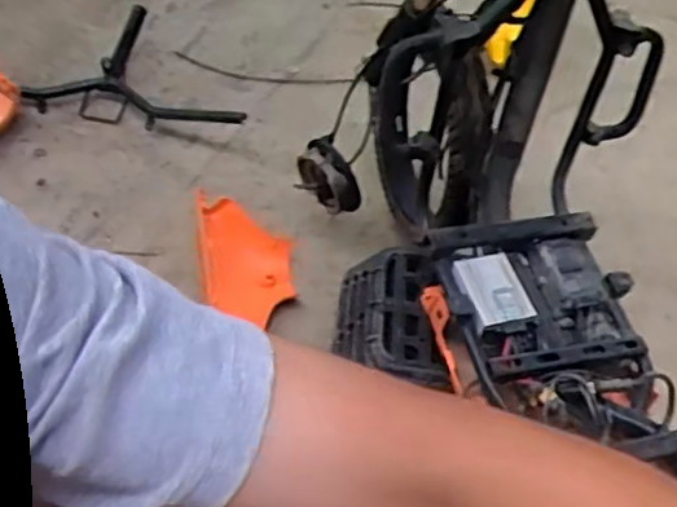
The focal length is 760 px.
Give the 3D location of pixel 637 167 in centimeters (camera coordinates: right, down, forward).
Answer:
(58.4, -16.8, 148.0)

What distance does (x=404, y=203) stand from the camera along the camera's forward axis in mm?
1299

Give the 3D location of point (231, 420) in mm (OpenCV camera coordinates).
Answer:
(-37, 58, 260)

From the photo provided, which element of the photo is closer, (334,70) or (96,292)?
(96,292)

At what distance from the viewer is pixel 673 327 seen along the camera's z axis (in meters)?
1.234

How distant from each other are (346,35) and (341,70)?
19.9 centimetres

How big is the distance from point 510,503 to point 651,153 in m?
1.365

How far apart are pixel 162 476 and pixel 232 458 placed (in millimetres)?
25

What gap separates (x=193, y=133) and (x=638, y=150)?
86.3cm

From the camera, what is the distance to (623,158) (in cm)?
149.2

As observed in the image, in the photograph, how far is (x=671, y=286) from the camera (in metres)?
1.301

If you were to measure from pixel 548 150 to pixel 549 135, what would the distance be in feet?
0.118

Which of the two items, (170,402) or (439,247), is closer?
(170,402)

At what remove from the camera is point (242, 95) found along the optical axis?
141.6cm

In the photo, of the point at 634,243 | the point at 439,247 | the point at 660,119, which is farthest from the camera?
the point at 660,119

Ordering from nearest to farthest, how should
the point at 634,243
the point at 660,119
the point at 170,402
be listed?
the point at 170,402, the point at 634,243, the point at 660,119

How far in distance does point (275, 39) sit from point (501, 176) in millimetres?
680

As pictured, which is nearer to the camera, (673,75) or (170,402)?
(170,402)

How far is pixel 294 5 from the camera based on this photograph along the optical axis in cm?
154.9

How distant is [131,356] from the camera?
255 millimetres

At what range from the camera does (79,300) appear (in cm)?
25.9

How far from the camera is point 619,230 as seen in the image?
4.483 ft

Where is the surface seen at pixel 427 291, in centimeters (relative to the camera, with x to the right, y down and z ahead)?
(11.0, 4.7, 93.0)
